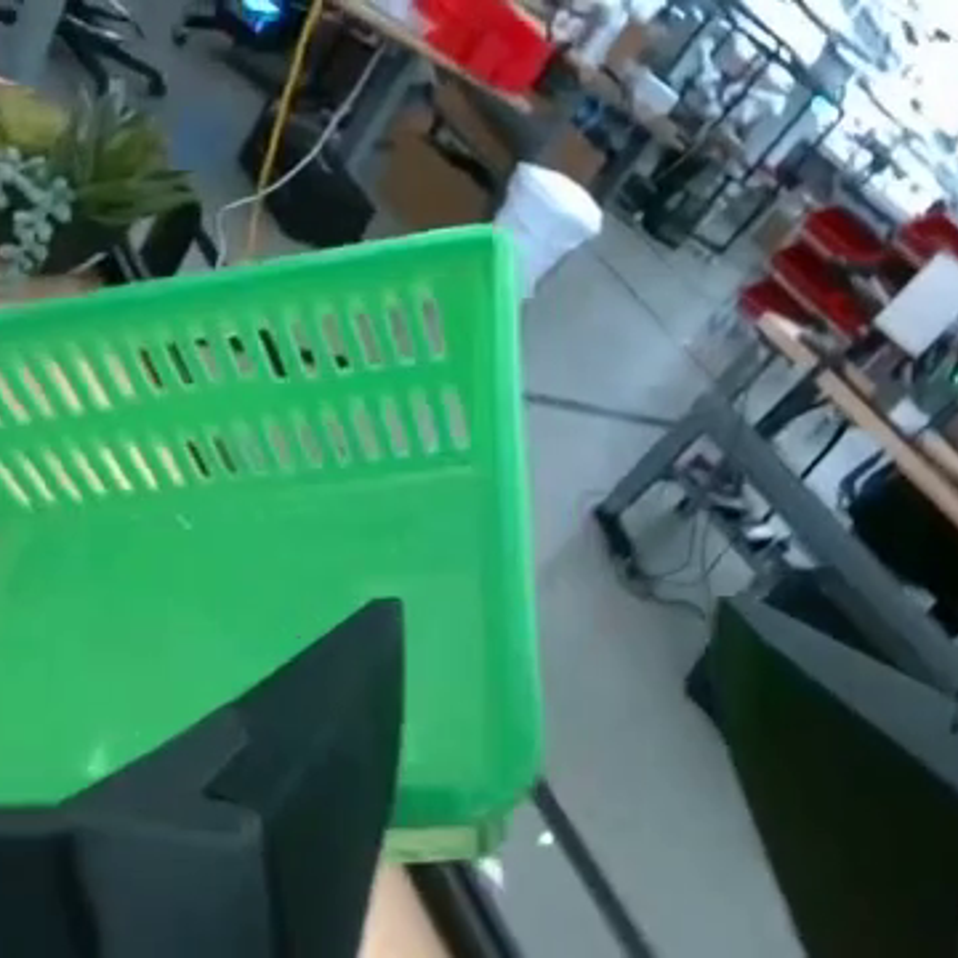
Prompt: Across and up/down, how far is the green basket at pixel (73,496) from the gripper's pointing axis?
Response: You'd move 11.0 cm to the left and 2.2 cm down.

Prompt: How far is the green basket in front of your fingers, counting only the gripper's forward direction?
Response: Around 10.1 cm to go.

